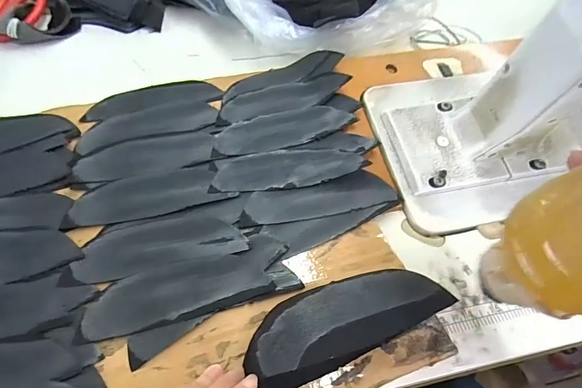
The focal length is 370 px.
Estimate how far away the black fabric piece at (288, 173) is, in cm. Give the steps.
Opposite edges: (215, 175), (367, 163)
True size ~ 14.7 cm
Apparent size = sqrt((367 - 215)**2 + (175 - 163)**2) = 152 px
Depth = focal length * true size / apparent size = 370 * 14.7 / 152 = 35.8 cm
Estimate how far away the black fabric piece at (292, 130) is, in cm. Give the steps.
Opposite edges: (214, 144), (355, 116)
True size ~ 14.8 cm
Apparent size = sqrt((355 - 214)**2 + (144 - 116)**2) = 144 px
Depth = focal length * true size / apparent size = 370 * 14.8 / 144 = 38.0 cm
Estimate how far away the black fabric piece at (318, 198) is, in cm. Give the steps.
Opposite edges: (239, 220), (391, 187)
True size ~ 14.5 cm
Apparent size = sqrt((391 - 239)**2 + (220 - 187)**2) = 156 px
Depth = focal length * true size / apparent size = 370 * 14.5 / 156 = 34.4 cm
